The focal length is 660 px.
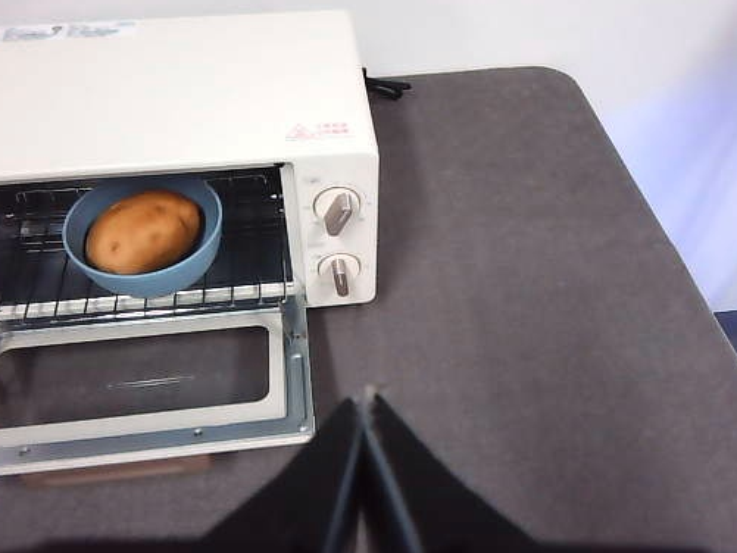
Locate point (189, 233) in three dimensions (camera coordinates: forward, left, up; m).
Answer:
(0.535, 0.145, 0.035)

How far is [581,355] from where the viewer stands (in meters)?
0.617

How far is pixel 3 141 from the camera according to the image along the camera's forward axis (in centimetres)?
47.5

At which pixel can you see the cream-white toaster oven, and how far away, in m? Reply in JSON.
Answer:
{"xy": [152, 97], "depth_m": 0.516}

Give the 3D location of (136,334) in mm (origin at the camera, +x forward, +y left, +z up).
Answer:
(604, 212, -53)

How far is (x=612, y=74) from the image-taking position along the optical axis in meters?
0.960

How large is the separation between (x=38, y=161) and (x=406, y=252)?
0.358 m

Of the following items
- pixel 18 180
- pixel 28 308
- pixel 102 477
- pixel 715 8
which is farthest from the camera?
pixel 715 8

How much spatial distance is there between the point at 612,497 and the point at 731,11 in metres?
0.728

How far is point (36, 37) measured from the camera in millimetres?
568

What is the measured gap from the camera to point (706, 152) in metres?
1.143

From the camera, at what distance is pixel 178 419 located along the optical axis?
1.560 ft

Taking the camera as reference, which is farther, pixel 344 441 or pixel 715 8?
pixel 715 8

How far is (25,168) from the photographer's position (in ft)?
1.494

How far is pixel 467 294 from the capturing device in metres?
0.659

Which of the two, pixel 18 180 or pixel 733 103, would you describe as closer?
pixel 18 180

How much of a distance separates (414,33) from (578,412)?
0.531 meters

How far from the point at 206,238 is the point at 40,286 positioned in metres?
0.150

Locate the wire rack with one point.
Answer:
[106, 305]
